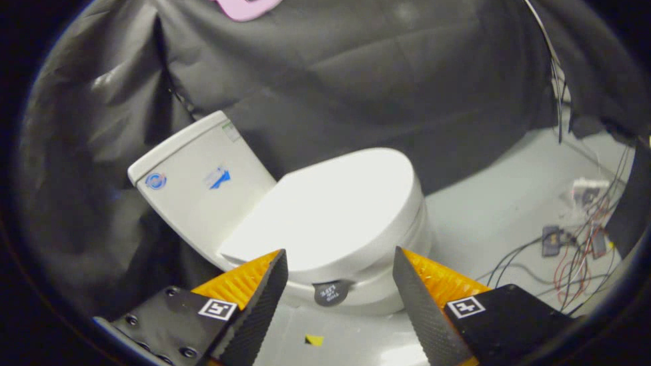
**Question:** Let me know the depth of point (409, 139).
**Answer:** 29 in

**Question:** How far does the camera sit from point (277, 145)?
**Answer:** 33 in

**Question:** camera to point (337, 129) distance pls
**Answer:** 30 in

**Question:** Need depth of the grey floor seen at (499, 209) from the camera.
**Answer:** 25 in

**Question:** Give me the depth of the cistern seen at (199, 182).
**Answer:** 20 in

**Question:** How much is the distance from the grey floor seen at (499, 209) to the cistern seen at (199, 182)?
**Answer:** 39 in

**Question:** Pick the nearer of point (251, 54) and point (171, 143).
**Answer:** point (171, 143)

